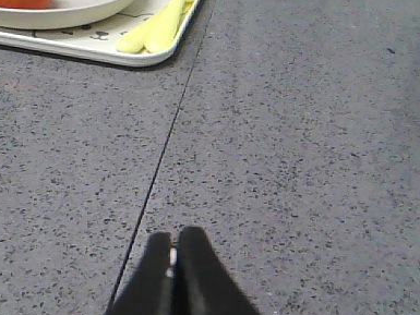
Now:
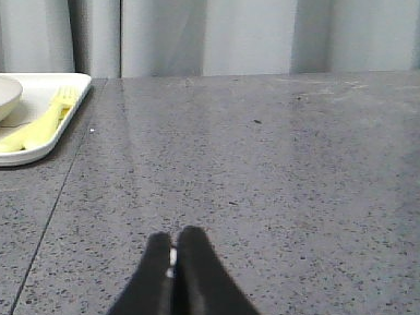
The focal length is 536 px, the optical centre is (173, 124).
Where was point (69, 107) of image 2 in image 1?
[190, 1]
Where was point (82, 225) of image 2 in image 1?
[199, 151]
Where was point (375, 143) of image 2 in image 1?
out of view
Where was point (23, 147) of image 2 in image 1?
[144, 48]
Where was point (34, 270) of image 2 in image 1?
[153, 196]
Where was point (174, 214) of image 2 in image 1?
[291, 157]
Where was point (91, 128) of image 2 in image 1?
[210, 29]
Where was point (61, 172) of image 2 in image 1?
[179, 83]
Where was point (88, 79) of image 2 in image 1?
out of view
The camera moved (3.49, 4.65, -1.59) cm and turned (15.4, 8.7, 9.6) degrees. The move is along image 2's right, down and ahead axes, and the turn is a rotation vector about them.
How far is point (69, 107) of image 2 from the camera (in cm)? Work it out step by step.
In image 1: (190, 1)
Lens distortion: small
Corrected for the turn = (190, 1) rotated by (-15.4, -8.7, -9.6) degrees = (100, 152)
Disparity in y = 152 - 107 = 45 px
Pixels from centre = 152 - 124 = 28 px
Depth = (focal length * move down - pixels from centre * move ahead) / disparity = (536 * 4.65 - 28 * (-1.59)) / 45 = (2492.4 - (-44.52)) / 45 = 2536.92 / 45 = 56.4 cm
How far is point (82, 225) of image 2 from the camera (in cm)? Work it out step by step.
In image 1: (199, 151)
Lens distortion: small
Corrected for the turn = (199, 151) rotated by (-15.4, -8.7, -9.6) degrees = (134, 303)
Disparity in y = 303 - 225 = 78 px
Pixels from centre = 303 - 124 = 179 px
Depth = (focal length * move down - pixels from centre * move ahead) / disparity = (536 * 4.65 - 179 * (-1.59)) / 78 = (2492.4 - (-284.61)) / 78 = 2777.01 / 78 = 35.6 cm
